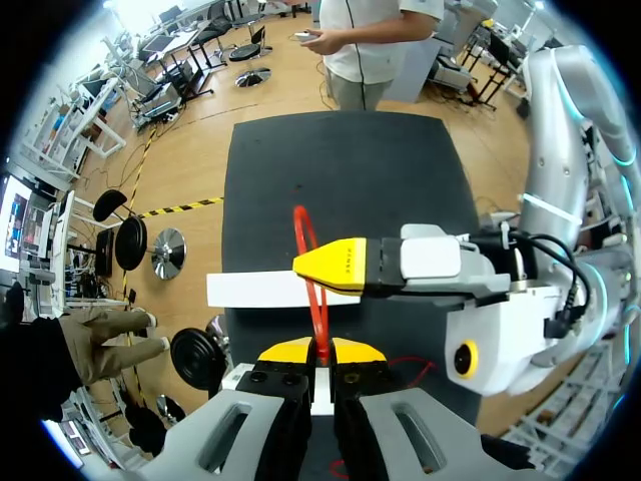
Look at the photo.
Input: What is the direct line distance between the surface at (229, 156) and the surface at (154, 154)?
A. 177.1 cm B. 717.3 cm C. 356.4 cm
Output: A. 177.1 cm
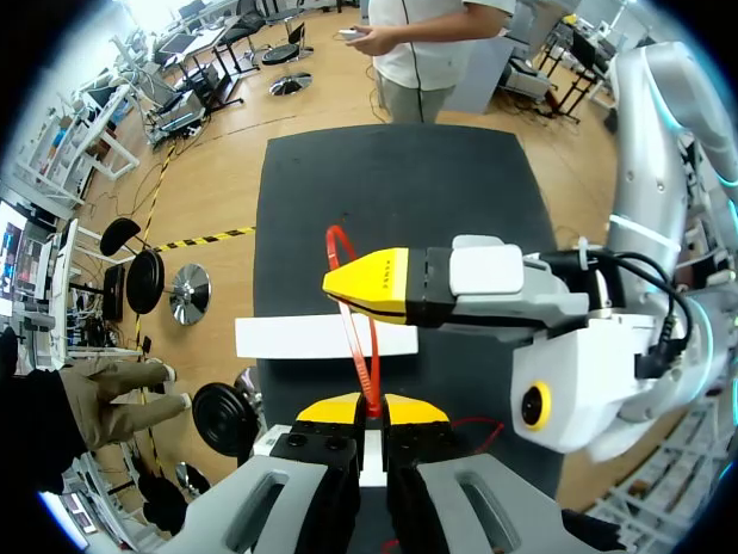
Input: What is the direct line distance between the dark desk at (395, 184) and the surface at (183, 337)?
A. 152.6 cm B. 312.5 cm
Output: A. 152.6 cm
